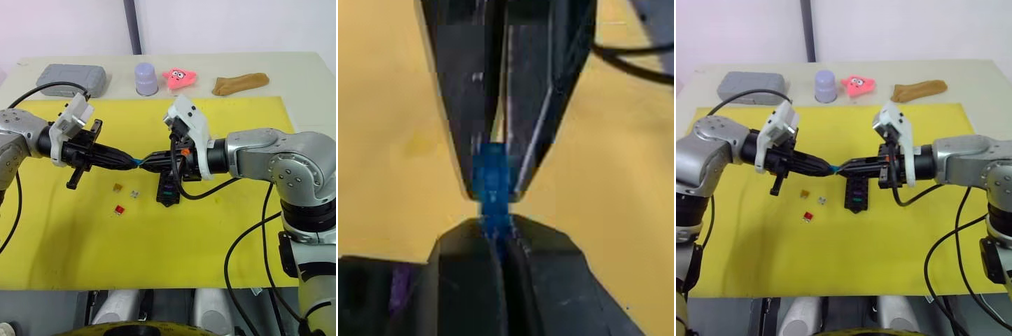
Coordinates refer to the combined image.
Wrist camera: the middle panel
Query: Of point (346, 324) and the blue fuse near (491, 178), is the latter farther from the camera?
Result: No
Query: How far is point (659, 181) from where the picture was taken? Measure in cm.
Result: It's about 34.0 cm away.
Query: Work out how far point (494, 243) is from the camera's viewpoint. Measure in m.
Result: I'd say 0.084 m.
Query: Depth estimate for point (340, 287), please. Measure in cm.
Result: Maybe 20.8 cm.
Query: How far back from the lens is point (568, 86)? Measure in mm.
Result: 106 mm or so.
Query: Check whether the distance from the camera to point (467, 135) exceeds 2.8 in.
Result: Yes
